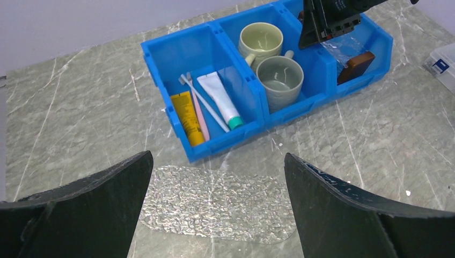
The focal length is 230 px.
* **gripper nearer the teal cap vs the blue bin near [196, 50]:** the teal cap
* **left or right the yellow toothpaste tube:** left
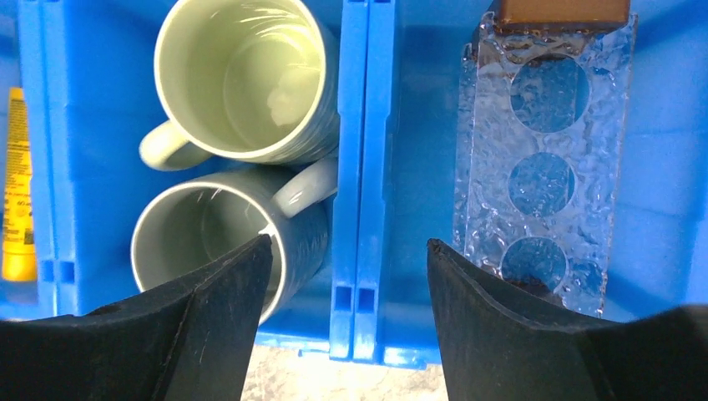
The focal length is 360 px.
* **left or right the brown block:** right
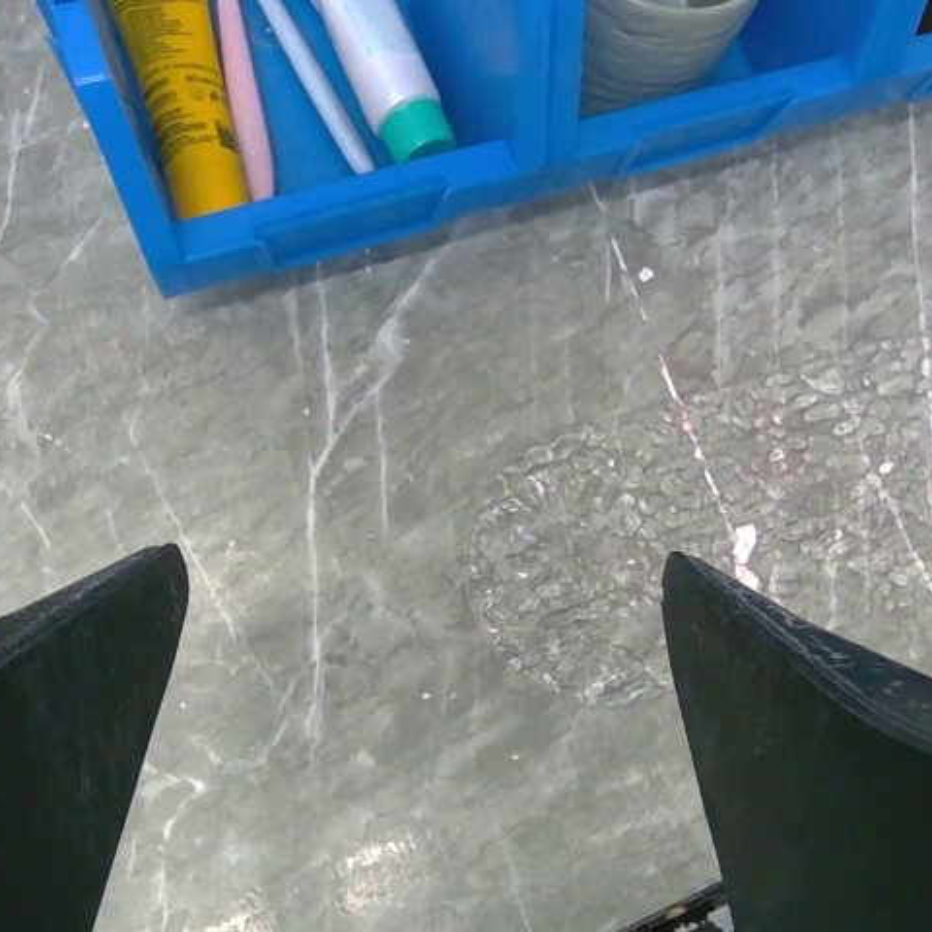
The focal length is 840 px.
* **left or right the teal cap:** left
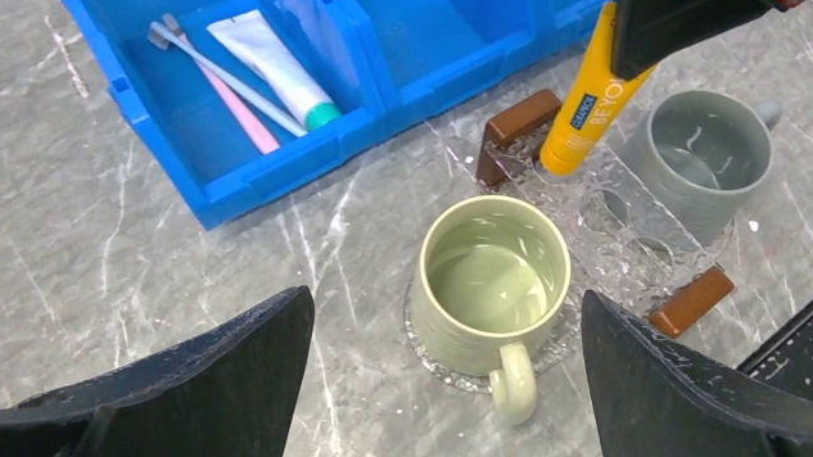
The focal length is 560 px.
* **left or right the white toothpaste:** left
